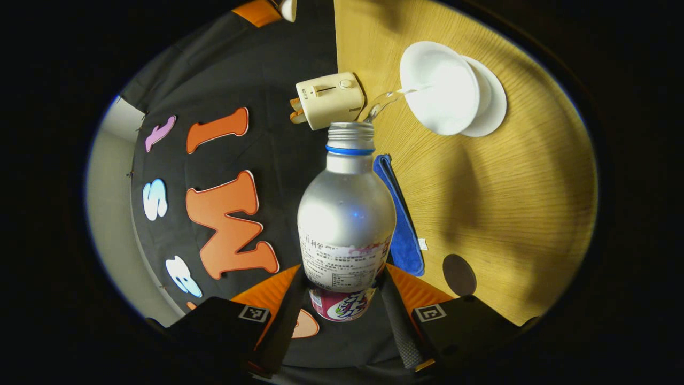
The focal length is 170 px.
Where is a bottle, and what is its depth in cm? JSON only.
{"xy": [345, 215], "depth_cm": 7.8}
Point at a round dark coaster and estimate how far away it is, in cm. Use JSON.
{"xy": [459, 276], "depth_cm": 19.1}
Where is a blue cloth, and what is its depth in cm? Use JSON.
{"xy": [404, 247], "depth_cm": 34.6}
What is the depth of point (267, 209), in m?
0.486
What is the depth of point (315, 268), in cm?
9.3
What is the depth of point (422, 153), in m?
0.235
